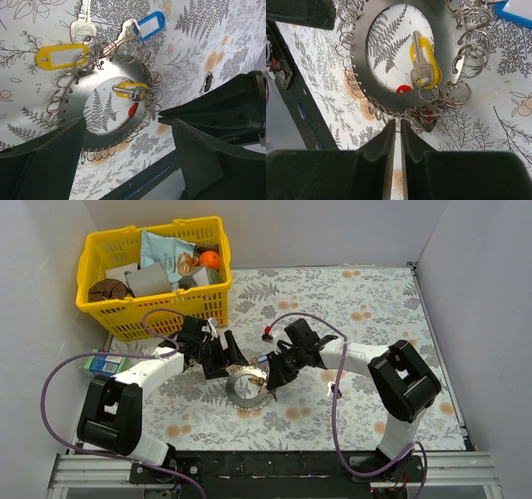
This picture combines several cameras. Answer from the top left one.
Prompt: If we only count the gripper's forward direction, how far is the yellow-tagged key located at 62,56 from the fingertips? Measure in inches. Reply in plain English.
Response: The along-axis distance from the fingertips to the yellow-tagged key located at 62,56 works out to 1.8in.

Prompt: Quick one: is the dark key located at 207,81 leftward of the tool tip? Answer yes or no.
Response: No

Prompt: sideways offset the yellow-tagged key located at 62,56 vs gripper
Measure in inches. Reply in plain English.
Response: The side-to-side move that centers the gripper on the yellow-tagged key located at 62,56 is 2.4in left.

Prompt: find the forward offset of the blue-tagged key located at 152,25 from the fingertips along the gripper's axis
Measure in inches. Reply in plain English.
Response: For the fingertips to be even with the blue-tagged key located at 152,25, the arm must advance 4.6in.

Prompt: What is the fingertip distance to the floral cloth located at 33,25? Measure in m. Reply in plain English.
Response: From the fingertips, the distance to the floral cloth located at 33,25 comes to 0.110m.

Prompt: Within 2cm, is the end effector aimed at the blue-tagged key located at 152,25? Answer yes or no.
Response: No

